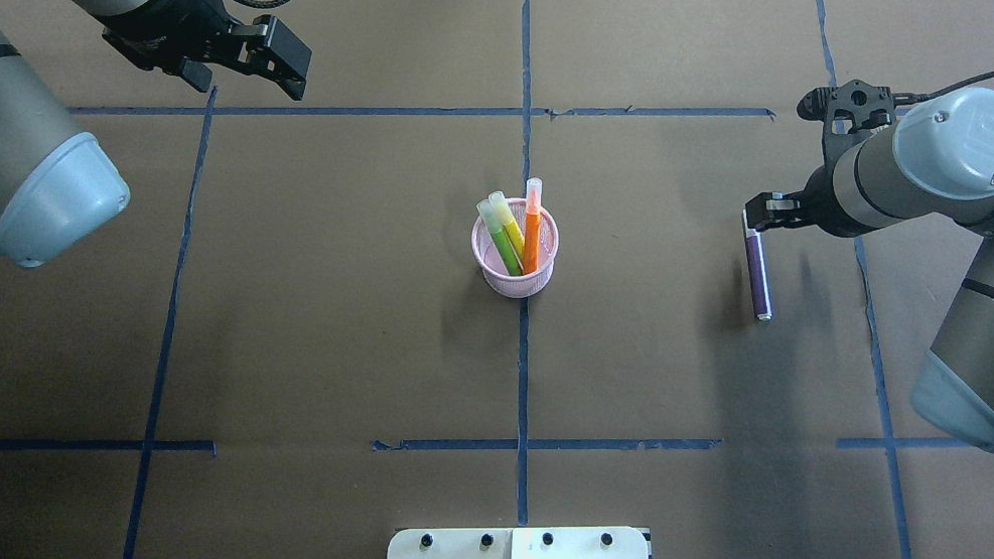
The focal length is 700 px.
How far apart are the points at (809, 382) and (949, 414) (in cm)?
27.7
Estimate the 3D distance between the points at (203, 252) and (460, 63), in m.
0.389
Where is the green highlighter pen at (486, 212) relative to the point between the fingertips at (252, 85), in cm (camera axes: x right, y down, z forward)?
20.4, 11.7, 9.8
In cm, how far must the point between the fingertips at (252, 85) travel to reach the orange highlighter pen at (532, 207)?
29.5
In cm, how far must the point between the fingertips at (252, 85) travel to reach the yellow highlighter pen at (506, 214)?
27.8
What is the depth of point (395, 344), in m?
0.793
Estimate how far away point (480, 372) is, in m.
0.783
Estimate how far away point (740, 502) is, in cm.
73.7
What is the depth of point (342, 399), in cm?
76.9
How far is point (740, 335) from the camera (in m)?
0.798
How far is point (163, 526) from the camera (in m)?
0.725
